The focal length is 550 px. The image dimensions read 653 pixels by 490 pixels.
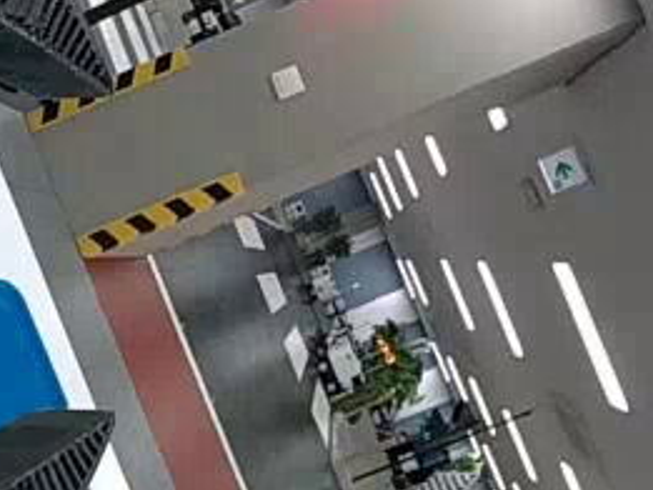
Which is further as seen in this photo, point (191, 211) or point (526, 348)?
point (526, 348)

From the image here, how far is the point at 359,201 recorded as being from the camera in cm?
1017.2

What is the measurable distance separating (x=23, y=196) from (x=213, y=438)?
5.902ft

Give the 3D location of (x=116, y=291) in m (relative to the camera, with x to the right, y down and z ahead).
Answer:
(-1.069, 0.236, 2.729)

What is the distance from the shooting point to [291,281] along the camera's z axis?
991.8cm

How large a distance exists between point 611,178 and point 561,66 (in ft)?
2.71

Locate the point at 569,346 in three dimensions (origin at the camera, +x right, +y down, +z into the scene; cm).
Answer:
(221.1, 92.7, 498.7)

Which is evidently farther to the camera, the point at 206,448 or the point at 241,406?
the point at 241,406

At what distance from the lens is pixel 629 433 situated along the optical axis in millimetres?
4474

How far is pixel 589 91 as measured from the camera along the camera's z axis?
3.00 m

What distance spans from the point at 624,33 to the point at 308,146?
59.28 inches

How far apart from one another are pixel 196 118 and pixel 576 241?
113.44 inches

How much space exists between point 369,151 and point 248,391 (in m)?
2.48

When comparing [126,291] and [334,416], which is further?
[334,416]

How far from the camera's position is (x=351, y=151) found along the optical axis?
2570 mm

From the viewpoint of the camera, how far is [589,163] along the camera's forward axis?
3.28 metres

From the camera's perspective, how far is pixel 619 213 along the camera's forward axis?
3.23 metres

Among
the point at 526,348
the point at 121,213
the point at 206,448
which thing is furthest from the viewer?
the point at 526,348

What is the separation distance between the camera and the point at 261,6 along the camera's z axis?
7.10m

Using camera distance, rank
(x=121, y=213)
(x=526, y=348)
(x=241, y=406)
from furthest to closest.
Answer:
1. (x=526, y=348)
2. (x=241, y=406)
3. (x=121, y=213)

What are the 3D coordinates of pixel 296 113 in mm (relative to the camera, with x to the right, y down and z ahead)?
(-134, -581, 2408)

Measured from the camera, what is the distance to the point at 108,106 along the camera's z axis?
96.42 inches

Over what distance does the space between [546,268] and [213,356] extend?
2.90 meters
